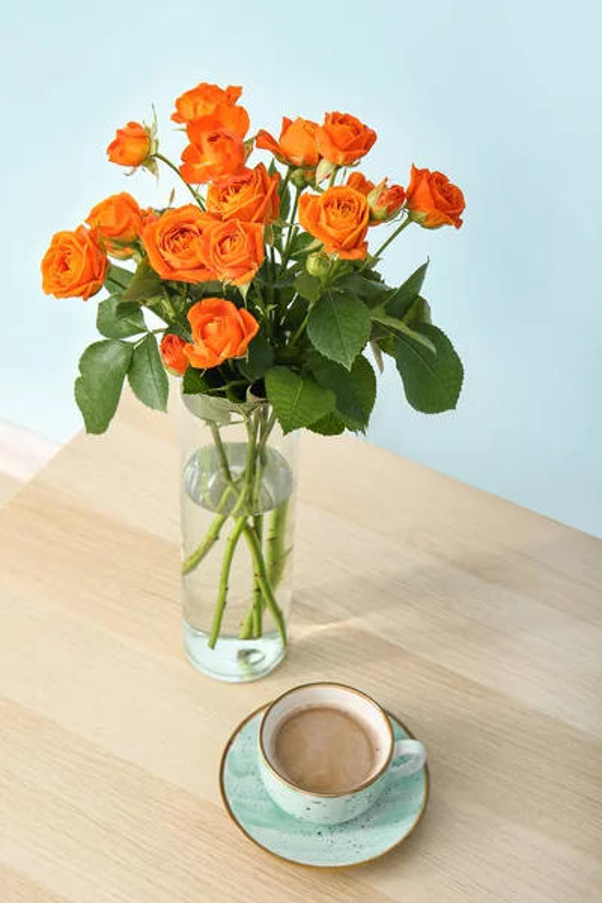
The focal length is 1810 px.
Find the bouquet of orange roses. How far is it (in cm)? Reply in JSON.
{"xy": [255, 292], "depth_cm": 126.6}
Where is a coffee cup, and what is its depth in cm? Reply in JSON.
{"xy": [330, 753], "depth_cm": 134.9}
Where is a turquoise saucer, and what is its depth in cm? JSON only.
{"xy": [307, 834], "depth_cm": 134.6}
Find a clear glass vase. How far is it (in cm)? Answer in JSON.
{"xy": [235, 536], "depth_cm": 139.3}
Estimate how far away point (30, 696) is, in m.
1.445
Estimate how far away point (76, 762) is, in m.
1.401
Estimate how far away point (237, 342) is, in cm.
117.1
